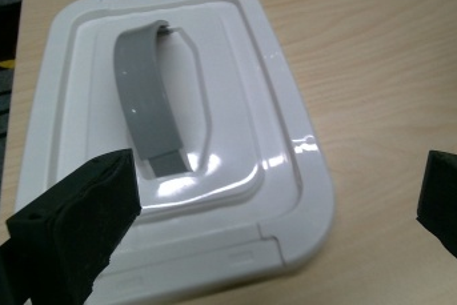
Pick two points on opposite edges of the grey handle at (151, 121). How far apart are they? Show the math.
Actual span ~ 9.1 cm
Edges: (137, 27), (160, 176)
Apparent span = sqrt((160 - 137)**2 + (176 - 27)**2) = 151 px
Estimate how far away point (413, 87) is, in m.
0.211
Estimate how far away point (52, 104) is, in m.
0.188
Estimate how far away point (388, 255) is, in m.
0.154
